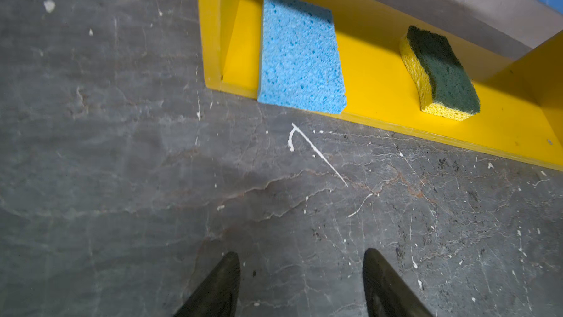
| the light blue sponge at [301, 68] distance along gripper axis | 13 cm |
| the scourer at [445, 89] side relative to gripper (left/right) | right |
| the scourer at [445, 89] forward distance from tips along the approach axis | 17 cm |
